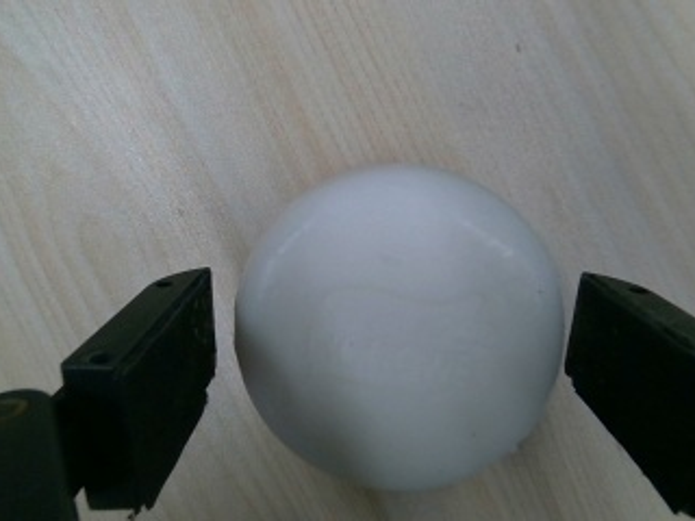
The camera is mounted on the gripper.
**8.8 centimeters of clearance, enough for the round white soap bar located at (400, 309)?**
Yes

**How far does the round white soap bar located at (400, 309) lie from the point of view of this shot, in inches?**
That's 3.5 inches.

